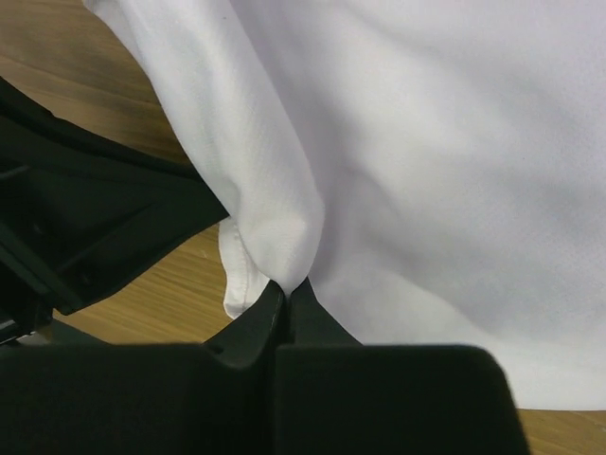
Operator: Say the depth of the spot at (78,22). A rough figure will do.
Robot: approximately 168 millimetres
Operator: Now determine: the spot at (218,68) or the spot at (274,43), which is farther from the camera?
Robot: the spot at (274,43)
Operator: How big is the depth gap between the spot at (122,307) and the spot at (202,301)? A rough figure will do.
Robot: approximately 42 millimetres
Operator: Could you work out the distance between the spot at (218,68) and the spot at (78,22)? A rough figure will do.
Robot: approximately 99 millimetres
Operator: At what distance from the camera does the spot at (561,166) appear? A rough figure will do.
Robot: approximately 130 millimetres
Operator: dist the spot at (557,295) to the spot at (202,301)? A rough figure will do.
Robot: approximately 196 millimetres
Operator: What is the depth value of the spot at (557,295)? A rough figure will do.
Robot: approximately 149 millimetres
